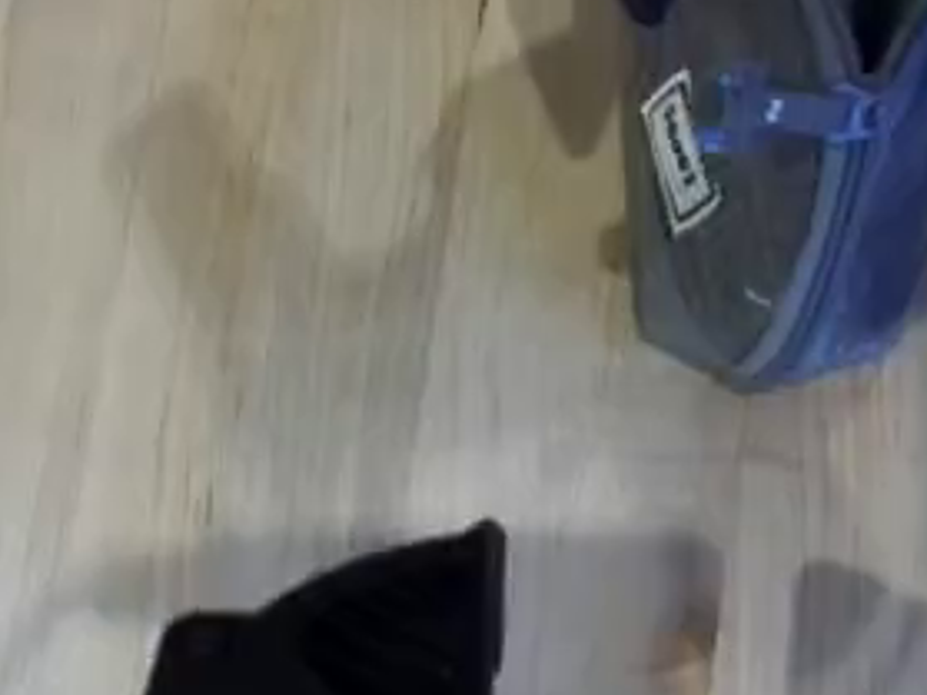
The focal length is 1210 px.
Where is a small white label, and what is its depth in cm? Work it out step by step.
Pixel: (692, 197)
Edge pixels: (663, 85), (698, 224)
Size in the image = sqrt((698 - 663)**2 + (224 - 85)**2) = 143 px
Physical size ~ 3.8 cm
Depth = focal length * physical size / size in the image = 1210 * 3.8 / 143 = 32.2 cm
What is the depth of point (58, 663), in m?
0.334
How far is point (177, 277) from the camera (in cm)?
34.9
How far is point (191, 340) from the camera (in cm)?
34.7
